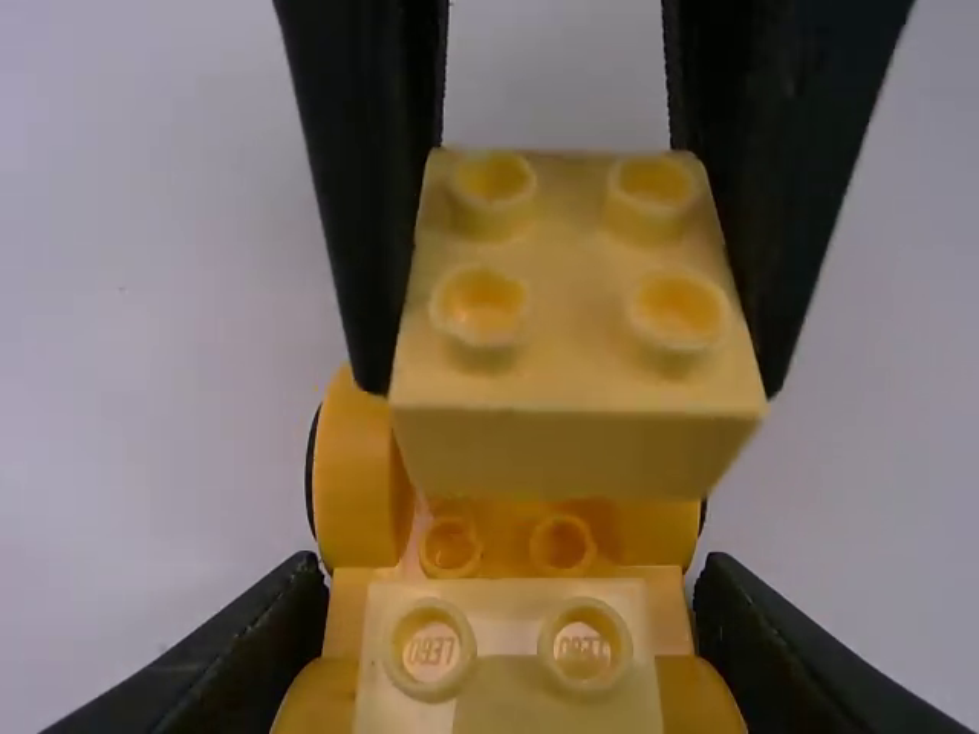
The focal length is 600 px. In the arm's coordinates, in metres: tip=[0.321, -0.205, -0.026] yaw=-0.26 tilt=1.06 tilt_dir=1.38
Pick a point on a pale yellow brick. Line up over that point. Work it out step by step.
Pale yellow brick: at (514, 679)
Spot straight below the gripper: (505, 589)
Offset right in the image ~ 0.004 m
Offset up in the image ~ -0.016 m
Image right, in the arm's axes = (cos(yaw), sin(yaw)) = (cos(-0.26), sin(-0.26)) = (0.966, -0.257)
Image up, in the arm's axes = (-sin(yaw), cos(yaw)) = (0.257, 0.966)
Move = offset right * image right + offset up * image up = 0.004 * (0.966, -0.257) + (-0.016) * (0.257, 0.966) = (0.000, -0.016) m
Goal = tip + move = (0.321, -0.205) + (0.000, -0.016) = (0.321, -0.221) m
Distance to move = sqrt(0.000**2 + (-0.016)**2) = 0.016 m
Lined up already (within 0.02 m)? 0.016 < 0.02, so yes
